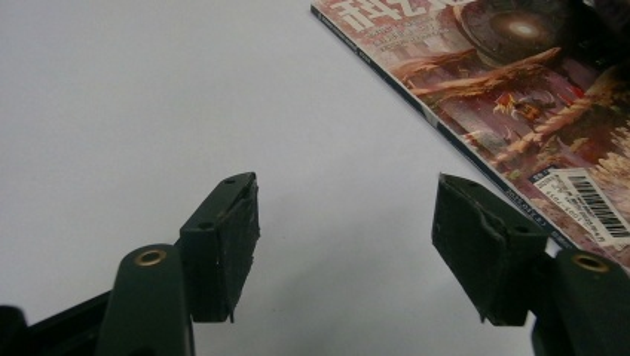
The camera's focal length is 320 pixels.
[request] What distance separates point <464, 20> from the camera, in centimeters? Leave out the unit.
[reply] 23.5
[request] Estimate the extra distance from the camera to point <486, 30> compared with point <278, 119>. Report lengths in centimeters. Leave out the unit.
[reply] 5.1
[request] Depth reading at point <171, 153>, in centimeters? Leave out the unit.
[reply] 16.1
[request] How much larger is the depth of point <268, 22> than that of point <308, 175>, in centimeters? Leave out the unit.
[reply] 8.2
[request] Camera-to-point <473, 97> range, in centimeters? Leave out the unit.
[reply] 18.3
